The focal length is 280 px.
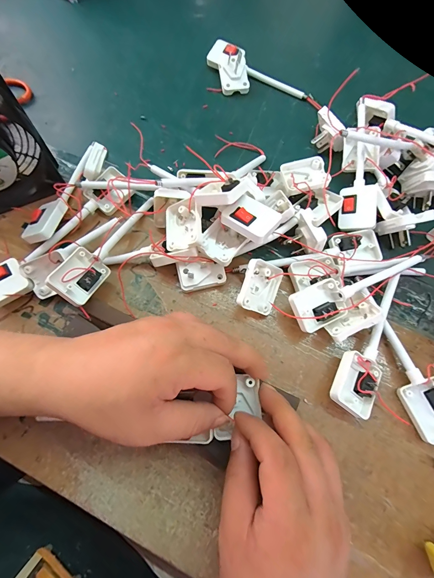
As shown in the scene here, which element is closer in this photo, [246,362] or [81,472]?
[246,362]

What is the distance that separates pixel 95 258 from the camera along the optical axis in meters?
0.274

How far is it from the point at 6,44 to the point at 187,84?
0.300 meters

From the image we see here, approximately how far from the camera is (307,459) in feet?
0.588

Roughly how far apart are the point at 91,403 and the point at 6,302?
17.4 cm

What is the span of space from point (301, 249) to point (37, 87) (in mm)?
443

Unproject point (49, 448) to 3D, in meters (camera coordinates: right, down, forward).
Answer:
(-0.142, 0.135, 0.240)

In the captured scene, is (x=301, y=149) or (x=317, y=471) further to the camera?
(x=301, y=149)

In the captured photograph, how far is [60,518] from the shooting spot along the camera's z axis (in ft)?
0.812

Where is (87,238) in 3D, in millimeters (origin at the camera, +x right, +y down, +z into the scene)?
(-135, -53, 296)

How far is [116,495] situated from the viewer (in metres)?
0.229

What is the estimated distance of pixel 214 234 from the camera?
11.15 inches

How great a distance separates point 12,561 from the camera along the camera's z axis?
0.645 ft

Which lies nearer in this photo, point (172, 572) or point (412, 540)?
point (412, 540)

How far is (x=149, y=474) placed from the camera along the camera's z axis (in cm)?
23.4

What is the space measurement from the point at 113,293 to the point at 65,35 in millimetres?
470

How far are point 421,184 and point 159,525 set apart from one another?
416mm

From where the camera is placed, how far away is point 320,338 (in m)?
0.276

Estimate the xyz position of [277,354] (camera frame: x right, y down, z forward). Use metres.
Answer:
(0.058, 0.062, 0.270)

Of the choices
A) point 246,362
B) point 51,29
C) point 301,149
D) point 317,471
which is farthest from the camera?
point 51,29

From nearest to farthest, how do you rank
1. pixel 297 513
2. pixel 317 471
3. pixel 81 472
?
pixel 297 513 → pixel 317 471 → pixel 81 472

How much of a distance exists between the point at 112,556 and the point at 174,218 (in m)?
0.312

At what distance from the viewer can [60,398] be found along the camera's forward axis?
0.169m
